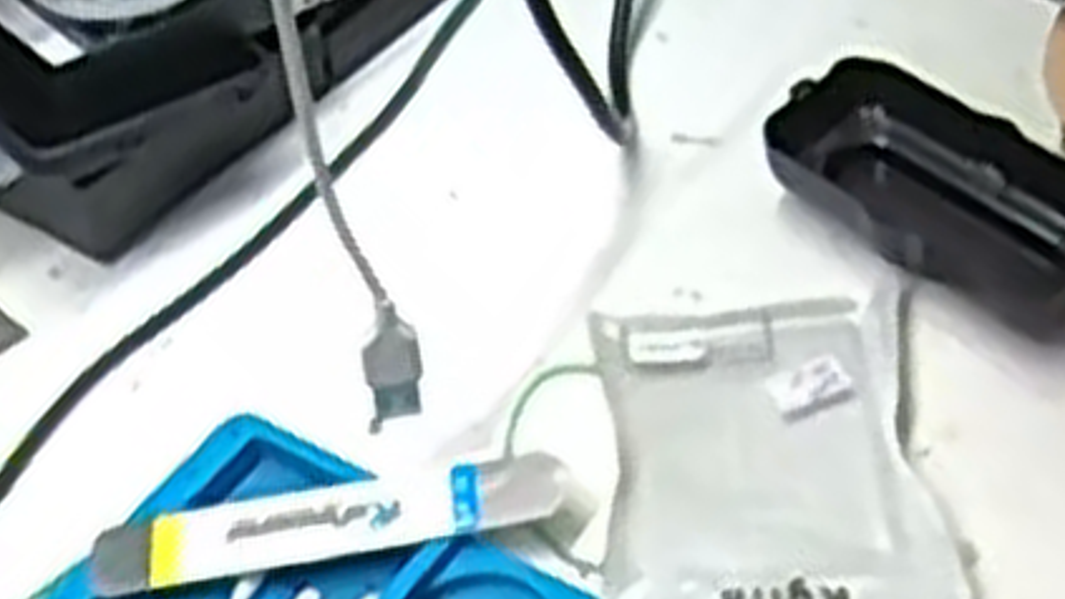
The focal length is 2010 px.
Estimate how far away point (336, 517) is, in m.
0.49
